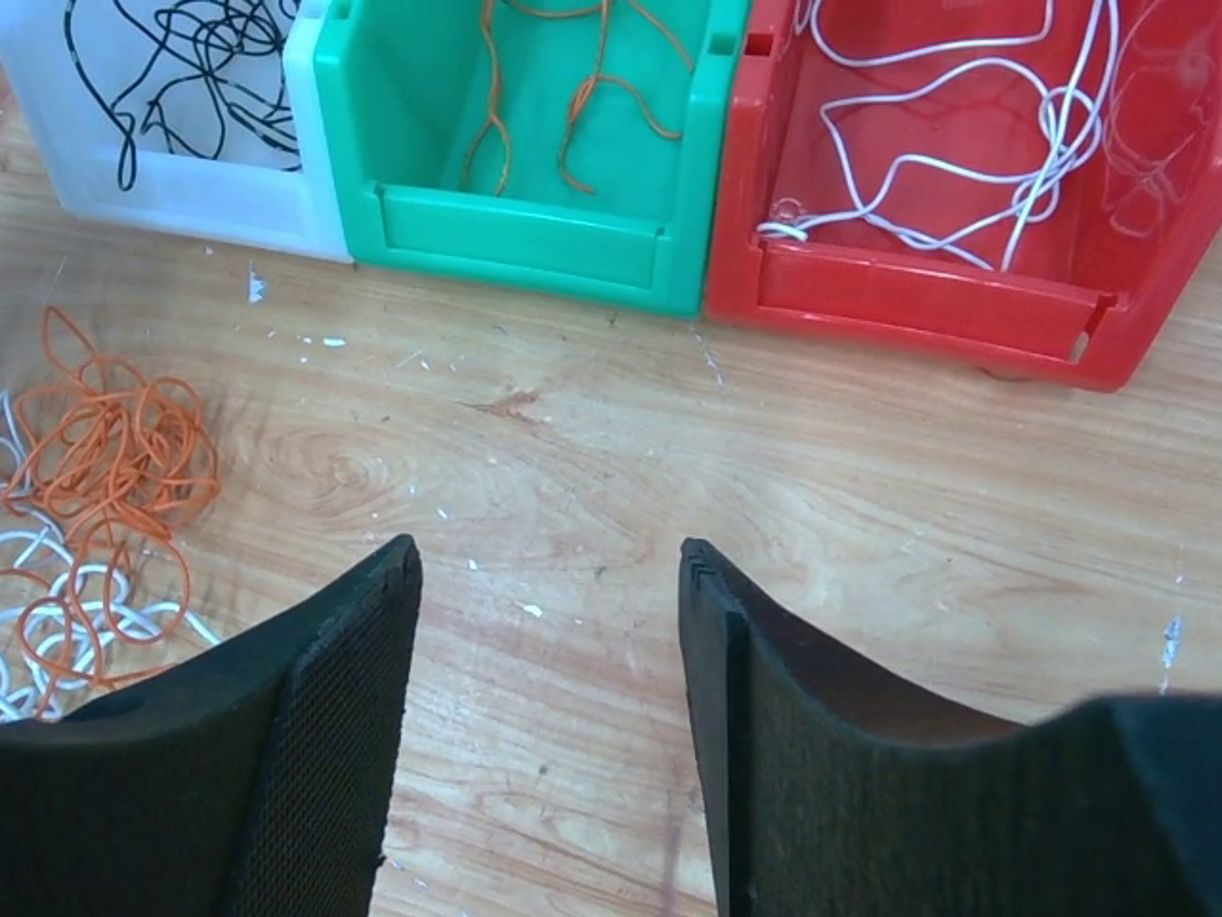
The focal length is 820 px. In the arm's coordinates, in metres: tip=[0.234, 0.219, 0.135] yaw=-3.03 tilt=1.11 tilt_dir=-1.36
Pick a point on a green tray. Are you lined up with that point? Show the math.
Green tray: at (611, 247)
Spot straight below the gripper: (638, 602)
Gap right in the image ≈ -0.002 m
Gap up in the image ≈ 0.103 m
Image right, in the arm's axes = (cos(yaw), sin(yaw)) = (cos(-3.03), sin(-3.03)) = (-0.994, -0.111)
Image up, in the arm's axes = (-sin(yaw), cos(yaw)) = (0.111, -0.994)
Move = gap right × image right + gap up × image up = -0.002 × (-0.994, -0.111) + 0.103 × (0.111, -0.994) = (0.013, -0.102) m
Goal = tip + move = (0.234, 0.219) + (0.013, -0.102) = (0.247, 0.117) m
Length of the move = √(0.013² + (-0.102)²) = 0.103 m
Lined up (within 0.02 m)? 0.103 ≥ 0.02, so no
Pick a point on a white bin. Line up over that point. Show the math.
White bin: at (230, 199)
Spot straight below the gripper: (638, 602)
Gap right in the image ≈ -0.133 m
Gap up in the image ≈ 0.133 m
Image right, in the arm's axes = (cos(yaw), sin(yaw)) = (cos(-3.03), sin(-3.03)) = (-0.994, -0.111)
Image up, in the arm's axes = (-sin(yaw), cos(yaw)) = (0.111, -0.994)
Move = gap right × image right + gap up × image up = -0.133 × (-0.994, -0.111) + 0.133 × (0.111, -0.994) = (0.147, -0.117) m
Goal = tip + move = (0.234, 0.219) + (0.147, -0.117) = (0.381, 0.102) m
Length of the move = √(0.147² + (-0.117)²) = 0.188 m
Lined up before the move (within 0.02 m)? 0.188 ≥ 0.02, so no
